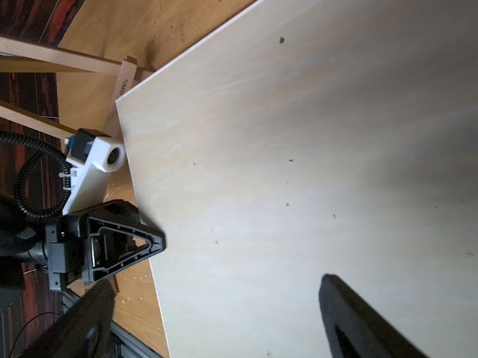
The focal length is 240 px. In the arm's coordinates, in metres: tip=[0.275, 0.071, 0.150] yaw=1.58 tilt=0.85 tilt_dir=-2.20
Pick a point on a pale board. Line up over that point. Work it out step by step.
Pale board: at (344, 150)
Spot straight below the gripper: (317, 231)
Gap right in the image ≈ 0.019 m
Gap up in the image ≈ 0.056 m
Image right, in the arm's axes = (cos(yaw), sin(yaw)) = (cos(1.58), sin(1.58)) = (-0.009, 1.000)
Image up, in the arm's axes = (-sin(yaw), cos(yaw)) = (-1.000, -0.009)
Move = gap right · image right + gap up · image up = 0.019 · (-0.009, 1.000) + 0.056 · (-1.000, -0.009) = (-0.056, 0.018) m
Target = tip + move = (0.275, 0.071) + (-0.056, 0.018) = (0.219, 0.089) m
Length of the move = √((-0.056)² + 0.018²) = 0.059 m
Lined up before moving (within 0.02 m)? 0.059 ≥ 0.02, so no
